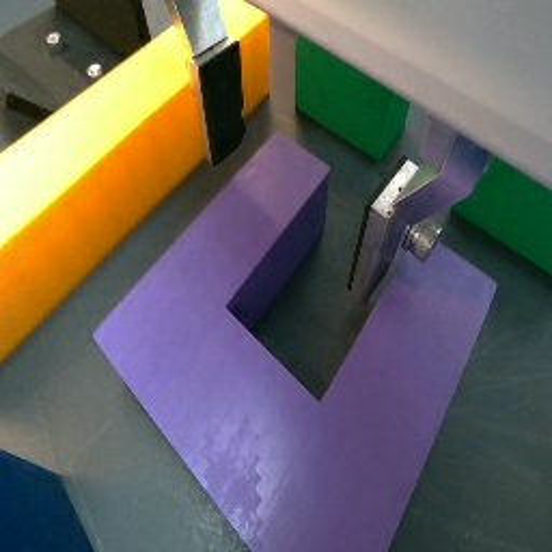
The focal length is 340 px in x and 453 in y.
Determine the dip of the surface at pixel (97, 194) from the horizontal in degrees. Approx. 89 degrees
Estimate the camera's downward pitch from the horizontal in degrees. Approx. 56 degrees
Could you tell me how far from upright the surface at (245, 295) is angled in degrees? Approx. 1 degree
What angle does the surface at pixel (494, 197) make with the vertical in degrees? Approx. 0 degrees
